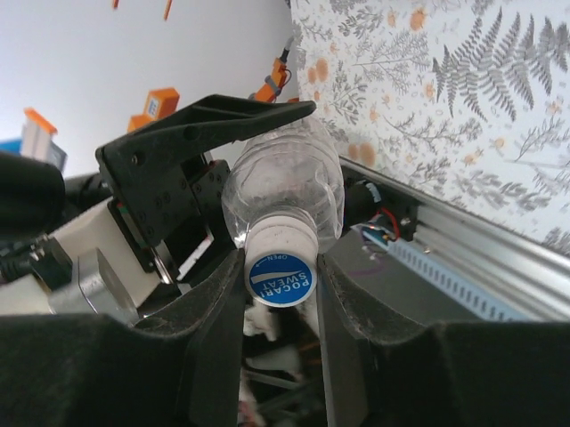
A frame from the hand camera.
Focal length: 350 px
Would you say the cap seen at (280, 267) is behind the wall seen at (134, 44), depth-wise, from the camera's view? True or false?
false
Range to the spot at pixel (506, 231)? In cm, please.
Its depth is about 37.6 cm.
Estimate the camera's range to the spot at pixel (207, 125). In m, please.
Maybe 0.194 m.
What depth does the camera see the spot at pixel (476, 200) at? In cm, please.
About 39.9 cm from the camera.
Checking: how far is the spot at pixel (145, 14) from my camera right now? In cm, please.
Around 62.3 cm.
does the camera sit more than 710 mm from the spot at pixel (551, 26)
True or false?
false
